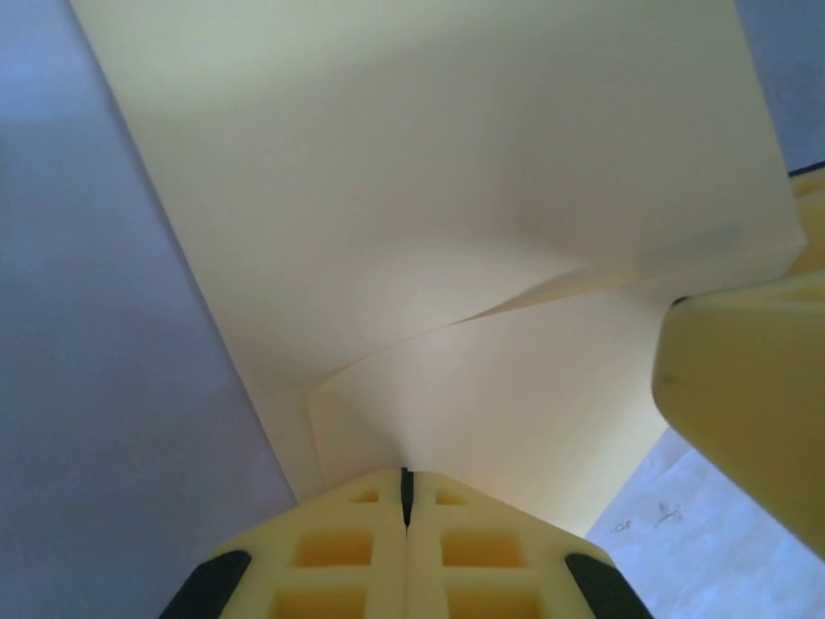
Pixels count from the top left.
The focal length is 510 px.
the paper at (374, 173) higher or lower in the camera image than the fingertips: higher
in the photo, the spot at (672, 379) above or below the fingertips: above
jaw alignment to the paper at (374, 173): 5 millimetres left / 57 millimetres up
